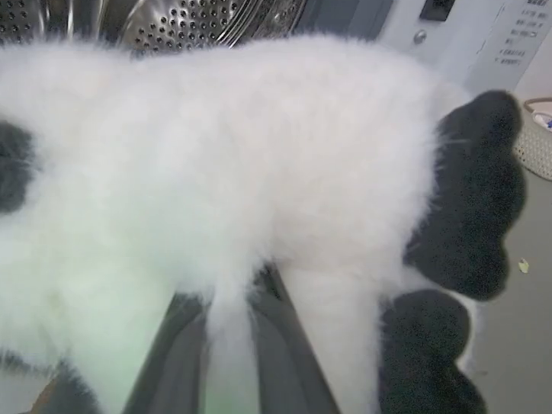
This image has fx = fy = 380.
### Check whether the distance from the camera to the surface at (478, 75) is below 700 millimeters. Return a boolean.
True

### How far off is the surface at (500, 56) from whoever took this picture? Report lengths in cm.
Around 29.6 centimeters

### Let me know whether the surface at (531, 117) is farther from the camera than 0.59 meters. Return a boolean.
True

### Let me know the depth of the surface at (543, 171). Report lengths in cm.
Around 116.0 centimeters

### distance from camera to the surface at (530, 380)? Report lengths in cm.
Around 63.3 centimeters

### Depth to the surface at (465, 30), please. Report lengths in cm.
Around 28.5 centimeters

